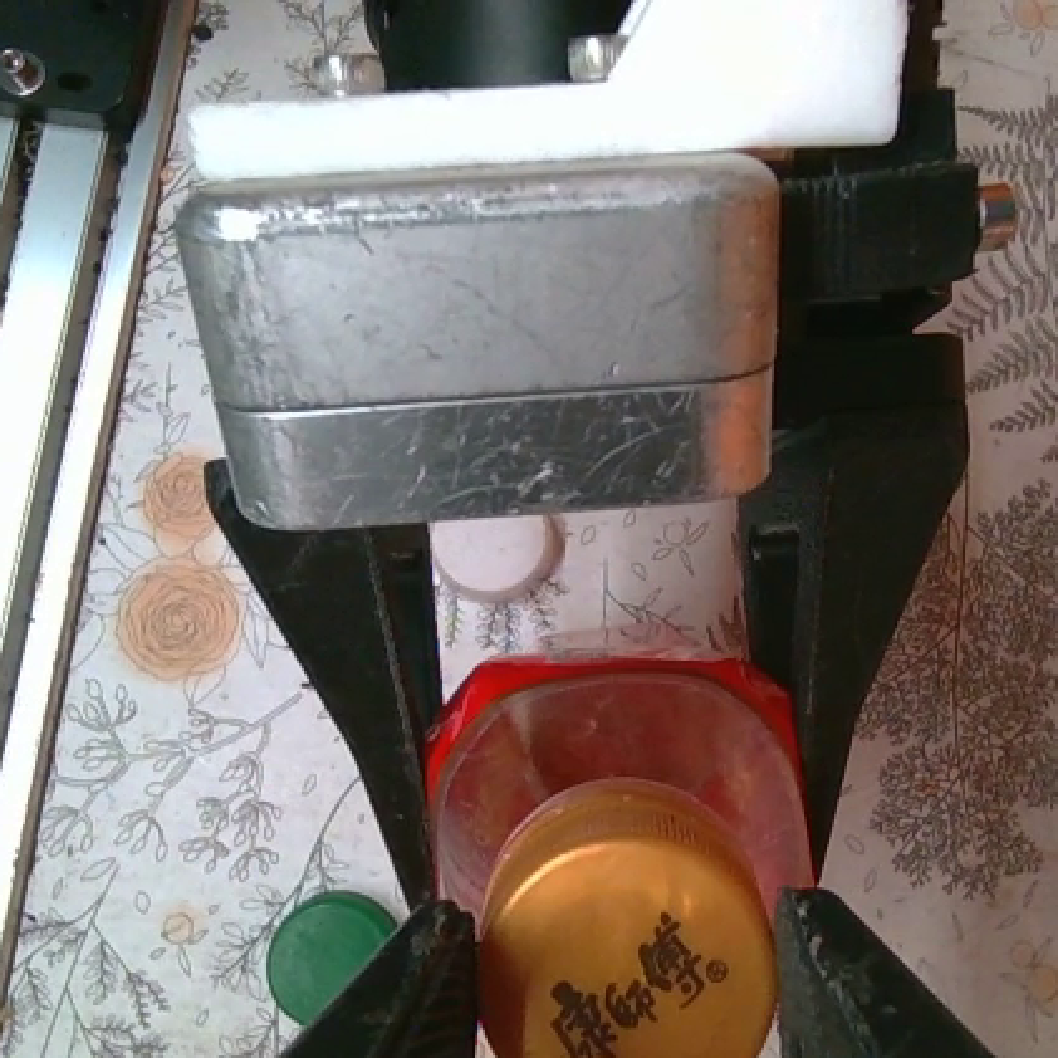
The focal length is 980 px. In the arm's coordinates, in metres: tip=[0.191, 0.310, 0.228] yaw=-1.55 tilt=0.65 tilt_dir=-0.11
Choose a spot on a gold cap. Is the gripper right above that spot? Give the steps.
Gold cap: at (627, 973)
Going straight down, the gripper lands at: (624, 939)
Error right in the picture ≈ 0.000 m
Error up in the picture ≈ -0.002 m
Picture right, in the arm's axes = (cos(yaw), sin(yaw)) = (cos(-1.55), sin(-1.55)) = (0.021, -1.000)
Picture up, in the arm's axes = (-sin(yaw), cos(yaw)) = (1.000, 0.021)
Move = error right * picture right + error up * picture up = 0.000 * (0.021, -1.000) + (-0.002) * (1.000, 0.021) = (-0.002, 0.000) m
Target = tip + move = (0.191, 0.310) + (-0.002, 0.000) = (0.189, 0.310) m
Distance to move = sqrt((-0.002)^2 + 0.000^2) = 0.002 m
Lined up (within 0.02 m)? 0.002 < 0.02, so yes
